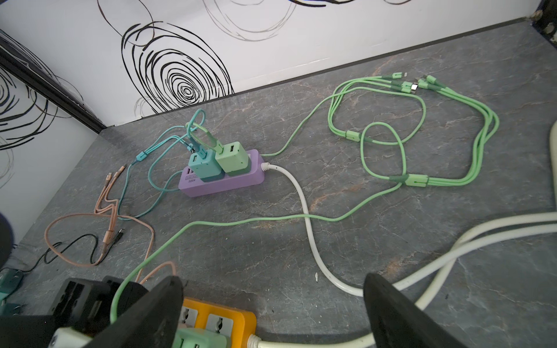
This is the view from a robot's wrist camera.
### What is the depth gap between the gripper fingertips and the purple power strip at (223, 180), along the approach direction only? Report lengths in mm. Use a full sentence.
In the pointing direction, the distance still to close between the jaws and the purple power strip at (223, 180) is 226 mm.

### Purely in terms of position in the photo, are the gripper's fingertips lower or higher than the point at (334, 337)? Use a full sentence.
The gripper's fingertips are higher in the photo.

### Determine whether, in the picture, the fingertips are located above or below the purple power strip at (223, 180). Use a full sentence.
In the picture, the fingertips are below the purple power strip at (223, 180).

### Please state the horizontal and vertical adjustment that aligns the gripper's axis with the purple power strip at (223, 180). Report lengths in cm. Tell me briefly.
You'd move 7.9 cm to the left and 7.2 cm down.

